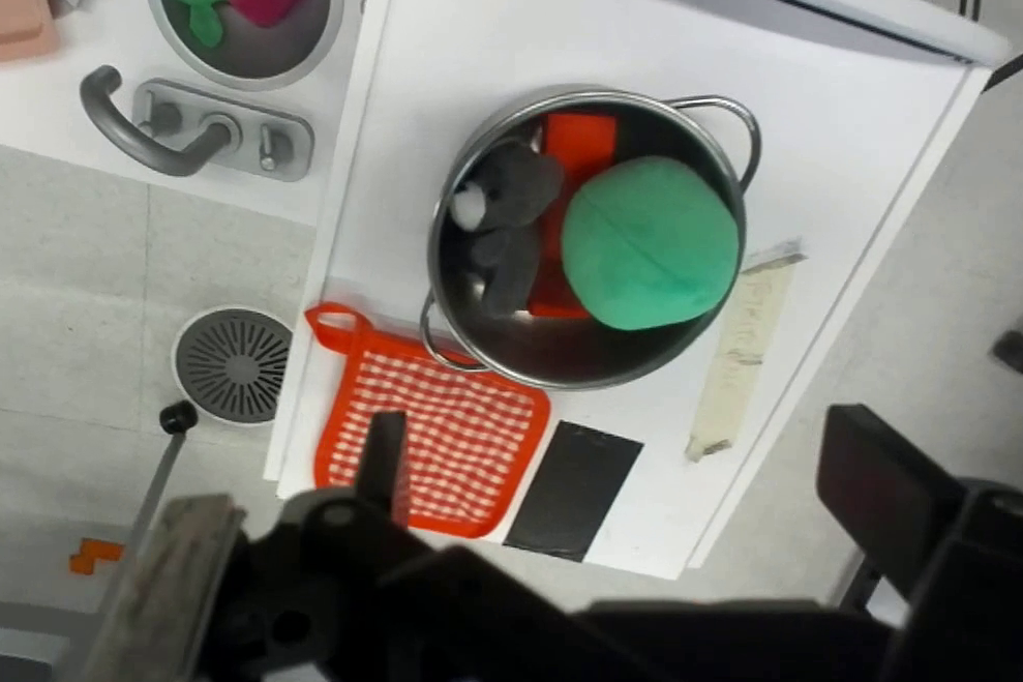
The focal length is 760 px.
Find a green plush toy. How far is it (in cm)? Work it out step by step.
Position in the image: (651, 243)
Opposite edges: (570, 285), (726, 207)
Size in pixels = √((726 - 570)² + (285 - 207)²) = 174 px
Physical size ≈ 6.3 cm
Distance = focal length · physical size / size in pixels = 760 · 6.3 / 174 = 27.5 cm
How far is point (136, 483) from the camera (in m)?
1.44
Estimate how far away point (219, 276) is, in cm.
123.9
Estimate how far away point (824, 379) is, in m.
1.35
